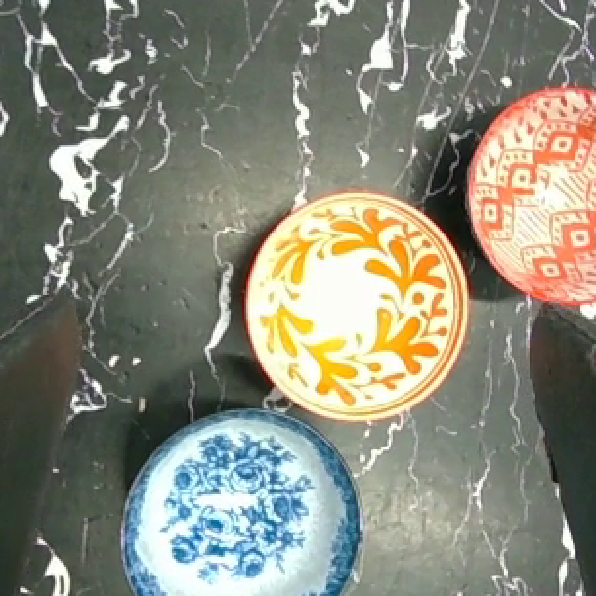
### How far is the blue bowl near x=243, y=528 to the orange bowl near x=356, y=290 (cm)? Use a full sentence.
The orange bowl near x=356, y=290 lies at a distance from the blue bowl near x=243, y=528 of about 14.3 cm.

### How far back from the lens is the orange bowl near x=356, y=290 (cm)? Use a full sentence.
The orange bowl near x=356, y=290 sits 42.9 cm from the camera.

### For this image, determine the depth of the blue bowl near x=243, y=528. (in cm) Use a full sentence.
The estimated depth of the blue bowl near x=243, y=528 from the camera is 41.3 cm.

